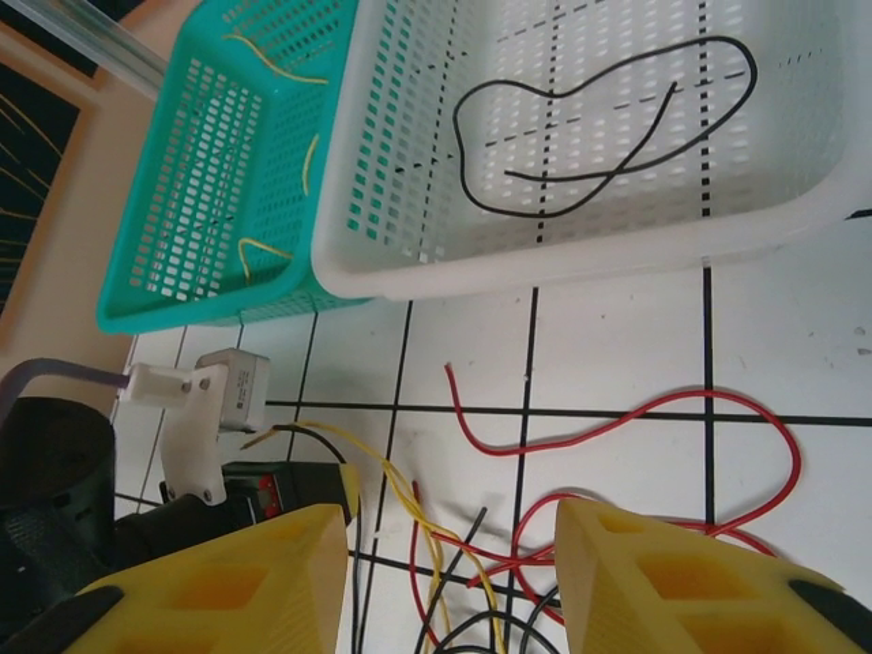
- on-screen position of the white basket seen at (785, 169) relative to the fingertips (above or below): above
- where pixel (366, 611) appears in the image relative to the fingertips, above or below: below
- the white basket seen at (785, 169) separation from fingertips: 269 mm
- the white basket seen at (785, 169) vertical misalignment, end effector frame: 27 mm up
